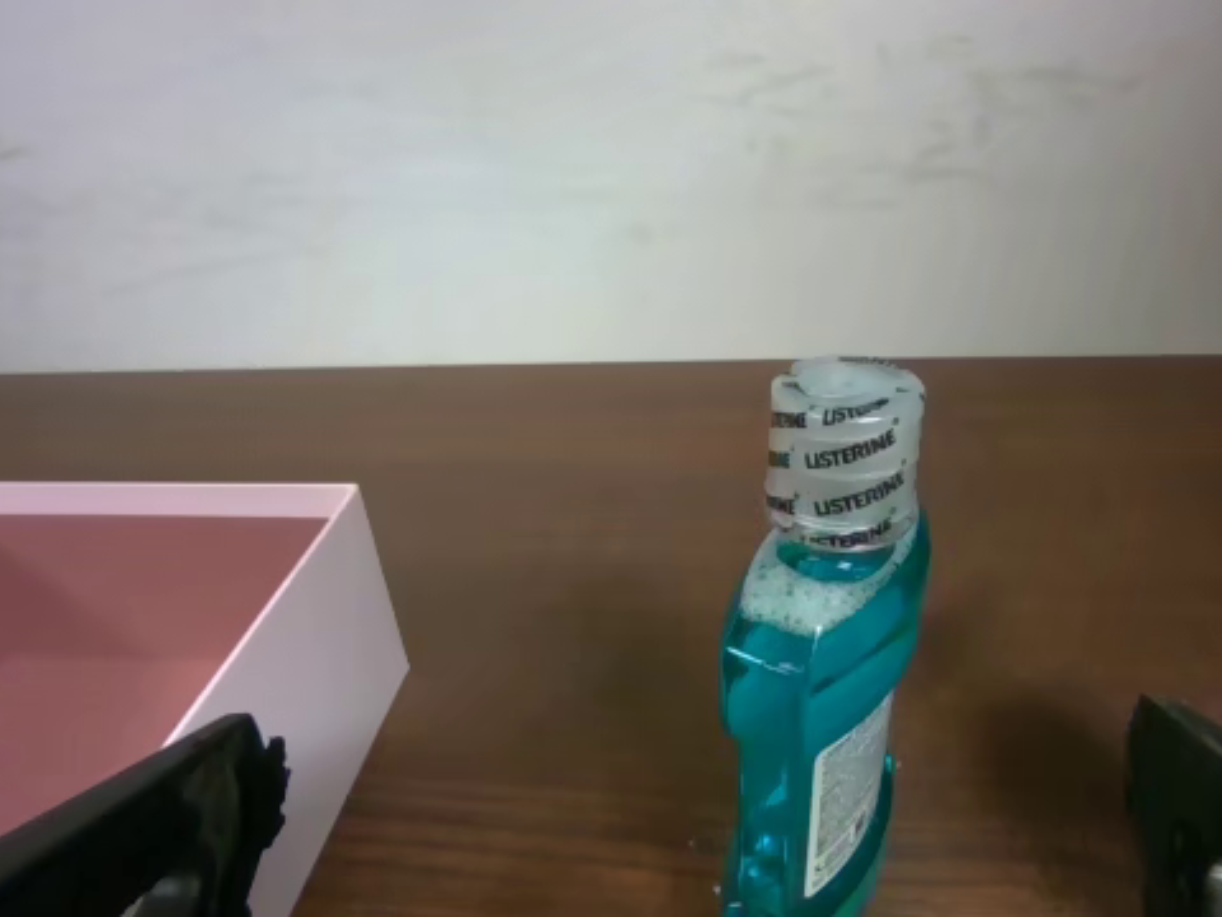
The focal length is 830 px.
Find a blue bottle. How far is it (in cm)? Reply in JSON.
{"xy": [828, 602], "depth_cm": 17.5}
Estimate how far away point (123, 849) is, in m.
0.070
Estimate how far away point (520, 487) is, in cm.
48.2
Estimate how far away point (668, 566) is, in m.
0.408
